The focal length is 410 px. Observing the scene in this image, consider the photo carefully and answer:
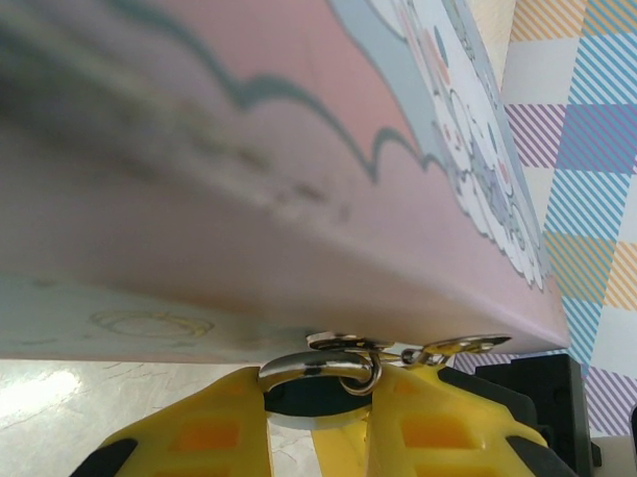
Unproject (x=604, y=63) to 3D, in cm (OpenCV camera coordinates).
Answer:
(37.8, -23.2, 53.8)

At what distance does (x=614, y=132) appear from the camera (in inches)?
21.06

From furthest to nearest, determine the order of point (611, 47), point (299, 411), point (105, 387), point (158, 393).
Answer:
point (611, 47), point (158, 393), point (105, 387), point (299, 411)

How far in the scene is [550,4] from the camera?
1.862 ft

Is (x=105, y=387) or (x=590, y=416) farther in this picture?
(x=590, y=416)

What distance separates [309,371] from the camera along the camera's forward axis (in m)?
0.076

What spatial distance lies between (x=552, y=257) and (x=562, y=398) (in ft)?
1.632

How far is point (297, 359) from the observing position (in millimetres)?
78

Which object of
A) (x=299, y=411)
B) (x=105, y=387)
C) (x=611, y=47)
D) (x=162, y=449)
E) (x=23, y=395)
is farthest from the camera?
(x=611, y=47)

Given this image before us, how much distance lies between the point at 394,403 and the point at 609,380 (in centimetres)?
63.3

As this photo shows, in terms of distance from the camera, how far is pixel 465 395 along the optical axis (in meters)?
0.130

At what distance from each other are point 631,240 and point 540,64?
27.1 centimetres

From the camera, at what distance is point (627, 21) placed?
0.522m

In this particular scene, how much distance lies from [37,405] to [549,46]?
0.687 m

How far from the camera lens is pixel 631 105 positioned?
0.524m

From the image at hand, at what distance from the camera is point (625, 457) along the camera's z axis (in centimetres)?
13.8

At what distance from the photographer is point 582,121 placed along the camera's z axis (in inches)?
21.82

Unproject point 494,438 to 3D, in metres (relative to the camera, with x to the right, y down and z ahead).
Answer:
(0.027, 0.031, 0.062)

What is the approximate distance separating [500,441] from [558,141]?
619 millimetres

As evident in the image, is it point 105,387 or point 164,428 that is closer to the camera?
point 164,428

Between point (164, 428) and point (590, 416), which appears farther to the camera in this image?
point (590, 416)

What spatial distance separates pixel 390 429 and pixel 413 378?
0.76 inches

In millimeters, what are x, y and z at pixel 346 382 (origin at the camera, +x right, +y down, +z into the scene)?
(6, 28, 80)
